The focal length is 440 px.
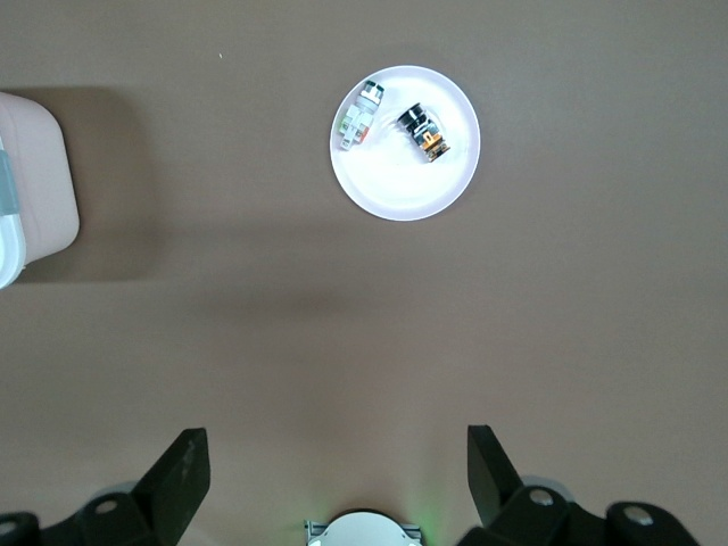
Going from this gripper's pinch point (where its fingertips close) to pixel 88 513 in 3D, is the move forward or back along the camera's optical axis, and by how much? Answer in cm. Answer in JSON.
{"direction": "back", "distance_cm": 6.2}

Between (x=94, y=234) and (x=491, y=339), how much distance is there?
0.572 metres

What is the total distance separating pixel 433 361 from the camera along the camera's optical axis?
628 mm

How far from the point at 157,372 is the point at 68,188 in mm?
284

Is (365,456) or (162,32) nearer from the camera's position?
(162,32)

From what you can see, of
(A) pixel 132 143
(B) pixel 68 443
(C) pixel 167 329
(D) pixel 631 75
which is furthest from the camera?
(B) pixel 68 443

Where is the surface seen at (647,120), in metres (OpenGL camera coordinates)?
(0.344, 0.190, -0.534)

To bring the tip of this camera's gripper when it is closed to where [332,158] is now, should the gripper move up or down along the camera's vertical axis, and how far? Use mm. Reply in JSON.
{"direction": "up", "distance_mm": 204}

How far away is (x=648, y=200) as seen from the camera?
1.829 feet

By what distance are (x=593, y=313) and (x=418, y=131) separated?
34.3cm

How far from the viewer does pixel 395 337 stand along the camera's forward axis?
0.622 m

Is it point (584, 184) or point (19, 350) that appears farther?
point (19, 350)

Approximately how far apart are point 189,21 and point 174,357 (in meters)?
0.453

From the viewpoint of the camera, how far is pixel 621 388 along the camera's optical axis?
0.624 metres

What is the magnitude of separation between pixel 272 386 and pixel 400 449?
0.217m

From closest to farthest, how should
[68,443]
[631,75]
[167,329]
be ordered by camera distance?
[631,75]
[167,329]
[68,443]

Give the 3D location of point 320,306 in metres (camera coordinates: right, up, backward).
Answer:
(-0.065, -0.044, -0.616)

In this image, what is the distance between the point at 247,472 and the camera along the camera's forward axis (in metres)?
0.692

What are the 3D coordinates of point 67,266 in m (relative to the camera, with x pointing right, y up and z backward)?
(-0.426, 0.011, -0.621)

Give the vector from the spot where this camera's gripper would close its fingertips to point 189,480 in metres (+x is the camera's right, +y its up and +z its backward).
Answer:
(-0.043, -0.003, 0.030)

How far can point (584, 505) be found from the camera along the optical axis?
0.676 metres

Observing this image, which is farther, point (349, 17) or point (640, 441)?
point (640, 441)

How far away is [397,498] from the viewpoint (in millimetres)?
690

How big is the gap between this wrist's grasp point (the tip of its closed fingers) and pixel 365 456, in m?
0.556

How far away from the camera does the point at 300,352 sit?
25.00 inches

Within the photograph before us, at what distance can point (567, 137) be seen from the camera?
54.4cm

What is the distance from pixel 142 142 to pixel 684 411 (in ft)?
2.750
